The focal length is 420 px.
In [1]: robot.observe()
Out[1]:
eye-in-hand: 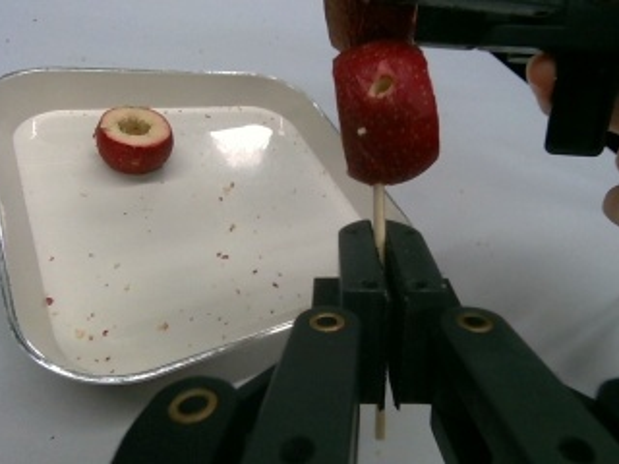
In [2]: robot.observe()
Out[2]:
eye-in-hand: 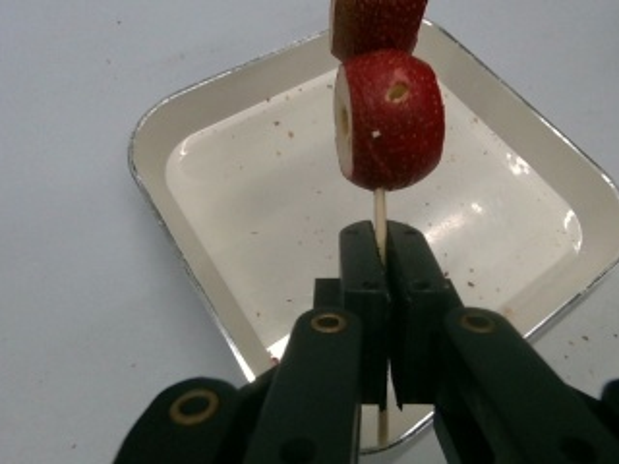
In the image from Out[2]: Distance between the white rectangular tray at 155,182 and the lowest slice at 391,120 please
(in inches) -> 4.4
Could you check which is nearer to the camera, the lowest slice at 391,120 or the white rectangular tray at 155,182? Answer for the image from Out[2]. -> lowest slice
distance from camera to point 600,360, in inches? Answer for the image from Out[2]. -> 5.6
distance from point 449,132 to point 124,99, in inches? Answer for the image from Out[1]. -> 8.7
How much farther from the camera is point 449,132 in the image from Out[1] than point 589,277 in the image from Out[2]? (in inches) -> 6.8
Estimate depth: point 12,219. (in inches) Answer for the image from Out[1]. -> 5.8
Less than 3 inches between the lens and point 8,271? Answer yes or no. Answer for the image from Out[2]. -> No
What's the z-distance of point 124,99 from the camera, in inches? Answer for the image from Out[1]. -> 8.2
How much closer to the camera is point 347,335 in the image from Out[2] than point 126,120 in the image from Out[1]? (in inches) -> 4.4
